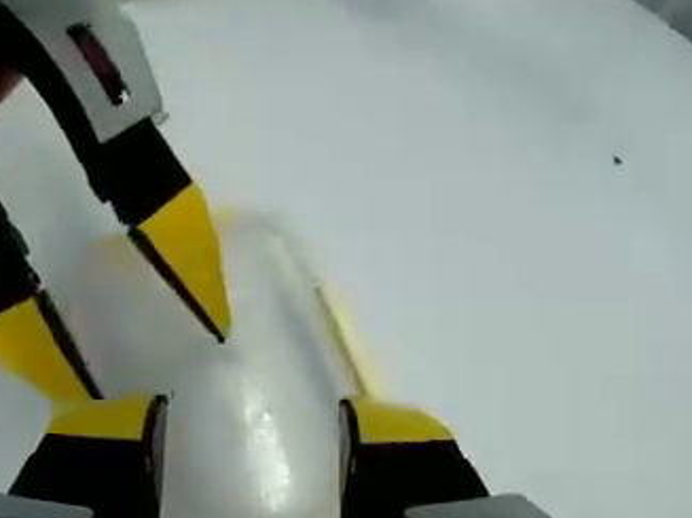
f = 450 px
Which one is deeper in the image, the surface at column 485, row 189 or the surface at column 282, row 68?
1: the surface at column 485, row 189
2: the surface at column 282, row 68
2
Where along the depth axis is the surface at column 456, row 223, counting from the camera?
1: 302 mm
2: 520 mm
1
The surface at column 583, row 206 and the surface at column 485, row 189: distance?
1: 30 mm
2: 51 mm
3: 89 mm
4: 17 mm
3
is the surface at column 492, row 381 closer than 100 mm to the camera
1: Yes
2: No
2
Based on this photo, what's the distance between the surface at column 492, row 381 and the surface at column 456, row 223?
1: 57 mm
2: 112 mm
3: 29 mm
2
